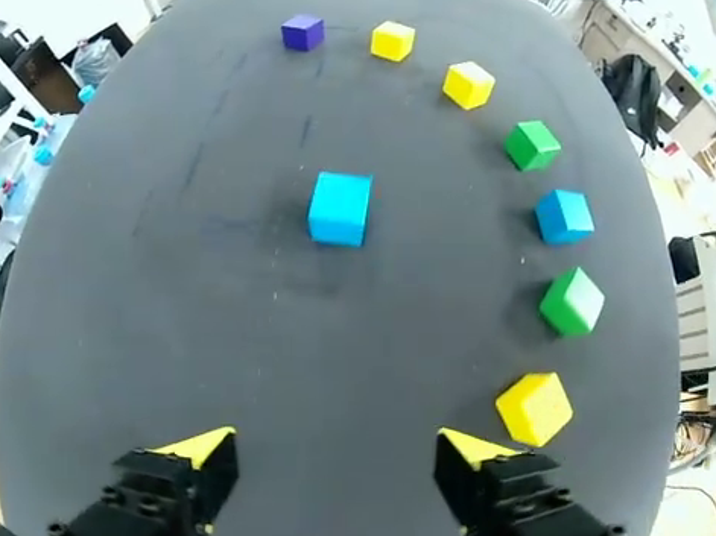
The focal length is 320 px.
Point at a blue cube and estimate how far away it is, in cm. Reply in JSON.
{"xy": [339, 202], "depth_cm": 16.6}
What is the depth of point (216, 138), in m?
0.213
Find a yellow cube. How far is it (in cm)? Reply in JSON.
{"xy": [467, 84], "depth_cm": 19.3}
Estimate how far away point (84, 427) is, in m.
0.169
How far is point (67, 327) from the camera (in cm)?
18.4
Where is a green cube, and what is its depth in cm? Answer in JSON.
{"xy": [572, 301], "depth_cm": 15.3}
